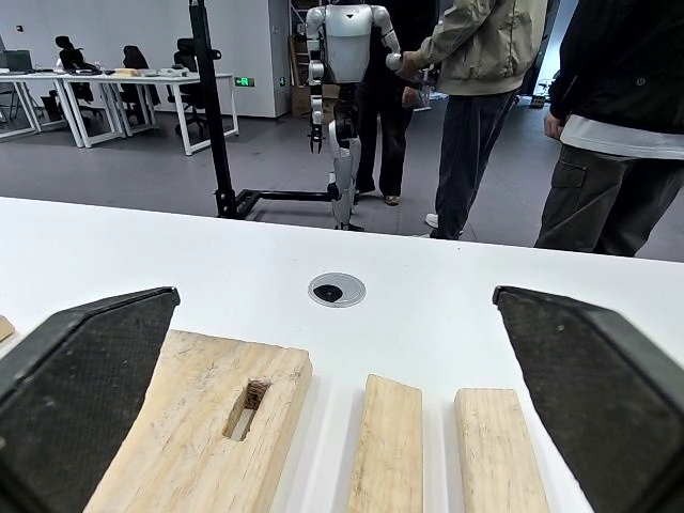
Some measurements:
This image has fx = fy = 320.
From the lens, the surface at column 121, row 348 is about 7 centimetres away.
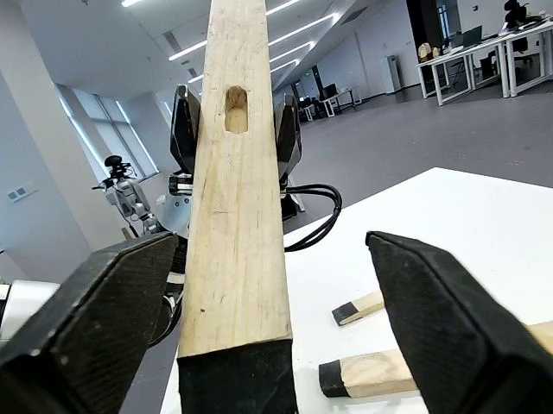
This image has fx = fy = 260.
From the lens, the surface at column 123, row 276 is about 7 centimetres away.
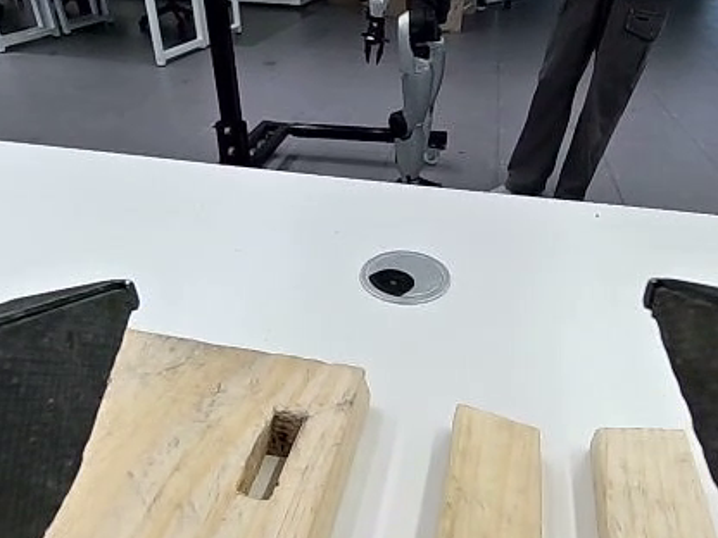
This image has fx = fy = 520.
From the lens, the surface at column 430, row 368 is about 27 centimetres away.
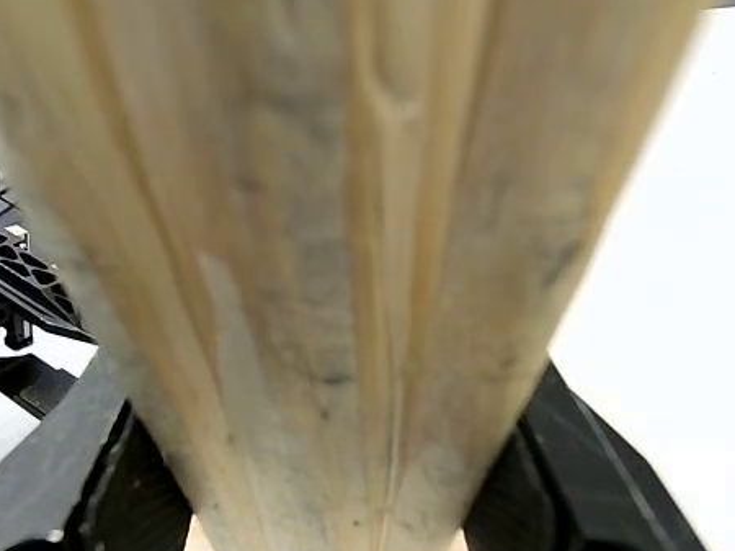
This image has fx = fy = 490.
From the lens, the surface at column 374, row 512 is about 7 centimetres away.
